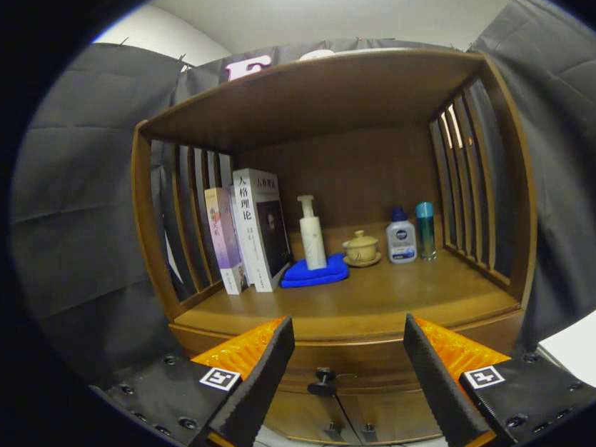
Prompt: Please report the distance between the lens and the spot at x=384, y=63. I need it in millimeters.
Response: Somewhere near 223 millimeters.

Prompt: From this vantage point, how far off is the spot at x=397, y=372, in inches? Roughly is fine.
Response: I'd say 9 inches.

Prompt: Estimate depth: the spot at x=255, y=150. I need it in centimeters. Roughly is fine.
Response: I'd say 62 centimeters.

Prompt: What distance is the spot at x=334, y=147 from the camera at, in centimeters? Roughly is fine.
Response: Maybe 57 centimeters.

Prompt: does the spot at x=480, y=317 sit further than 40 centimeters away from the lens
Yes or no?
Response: no

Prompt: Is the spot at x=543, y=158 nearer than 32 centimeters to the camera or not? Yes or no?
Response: no

